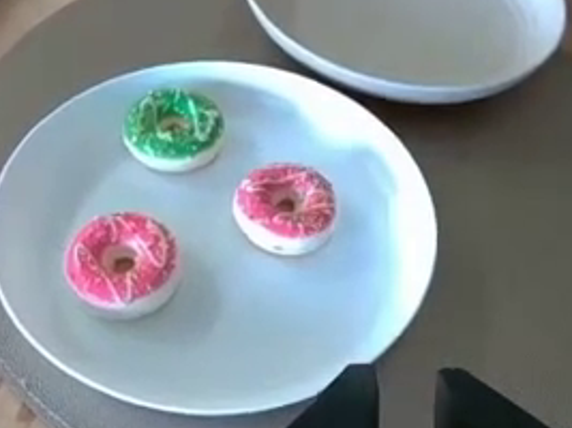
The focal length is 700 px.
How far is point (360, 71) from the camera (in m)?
0.411
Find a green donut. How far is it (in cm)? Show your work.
Location: (172, 127)
Edge pixels: (129, 115), (218, 137)
Size in the image = sqrt((218 - 129)^2 + (137 - 115)^2) = 92 px
Physical size: about 4.7 cm
Distance = focal length * physical size / size in the image = 700 * 4.7 / 92 = 35.8 cm
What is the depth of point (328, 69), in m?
0.377
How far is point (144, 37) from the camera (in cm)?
41.5
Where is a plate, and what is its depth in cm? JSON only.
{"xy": [273, 319], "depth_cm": 31.8}
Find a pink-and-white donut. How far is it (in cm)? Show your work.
Location: (121, 253)
Edge pixels: (65, 265), (178, 265)
Size in the image = 178 - 65 = 113 px
Physical size: about 4.8 cm
Distance = focal length * physical size / size in the image = 700 * 4.8 / 113 = 29.7 cm
